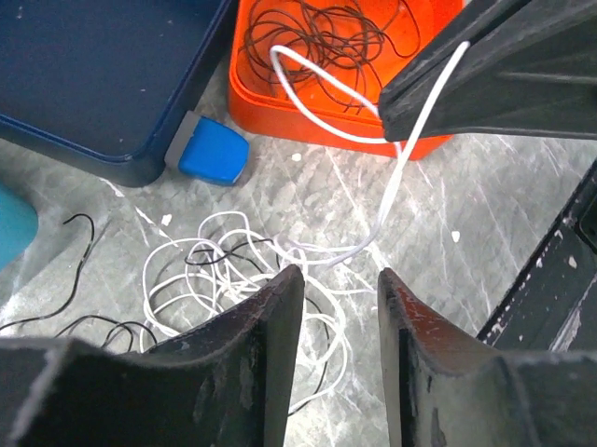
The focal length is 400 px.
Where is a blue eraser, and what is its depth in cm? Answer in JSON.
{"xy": [207, 153], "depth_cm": 29.3}
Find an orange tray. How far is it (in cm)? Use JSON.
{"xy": [265, 114], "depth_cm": 29.3}
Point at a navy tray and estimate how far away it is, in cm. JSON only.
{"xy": [86, 70], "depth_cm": 29.5}
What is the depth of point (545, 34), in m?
0.096
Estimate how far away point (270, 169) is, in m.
0.328
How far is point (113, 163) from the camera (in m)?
0.243
